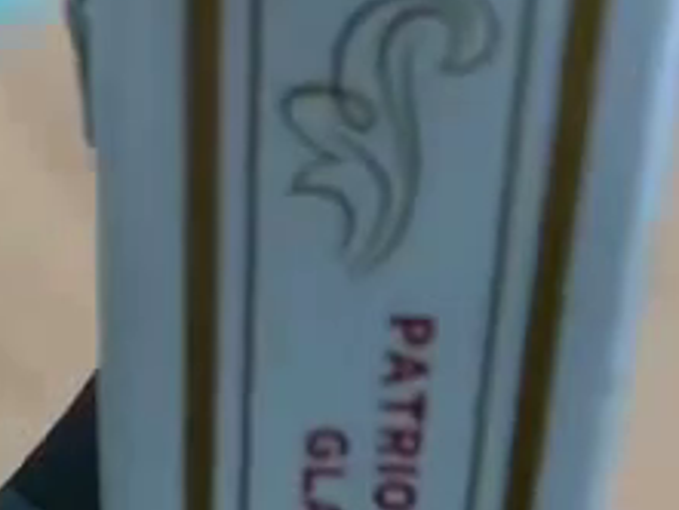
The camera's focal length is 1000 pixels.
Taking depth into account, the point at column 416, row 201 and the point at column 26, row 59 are twelve centimetres apart.
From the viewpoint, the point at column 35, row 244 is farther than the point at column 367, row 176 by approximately twelve centimetres.
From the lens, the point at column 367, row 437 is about five centimetres away.
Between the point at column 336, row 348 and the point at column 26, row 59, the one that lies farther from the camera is the point at column 26, row 59.
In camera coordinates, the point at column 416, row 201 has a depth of five centimetres.
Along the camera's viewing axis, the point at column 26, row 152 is sixteen centimetres out.
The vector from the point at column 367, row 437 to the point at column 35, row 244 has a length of twelve centimetres.
